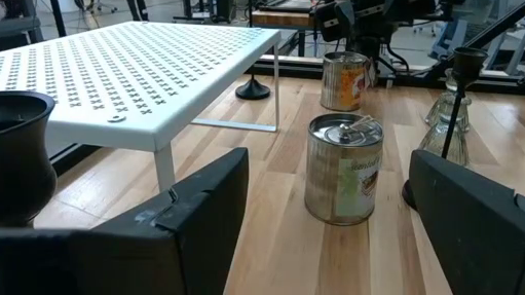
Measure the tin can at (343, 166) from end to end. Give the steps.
Physical size ≈ 11.2 cm
Opposite edges: (340, 224), (346, 113)
Size in pixels = √((346 - 340)² + (224 - 113)²) = 111 px
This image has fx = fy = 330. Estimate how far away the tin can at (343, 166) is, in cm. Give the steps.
Distance from the camera = focal length · physical size / size in pixels = 330 · 11.2 / 111 = 33.3 cm
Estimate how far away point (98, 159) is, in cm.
41.8
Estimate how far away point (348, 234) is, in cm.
32.0
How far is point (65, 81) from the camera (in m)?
0.26
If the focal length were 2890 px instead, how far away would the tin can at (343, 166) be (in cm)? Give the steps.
Distance from the camera = focal length · physical size / size in pixels = 2890 · 11.2 / 111 = 291.6 cm
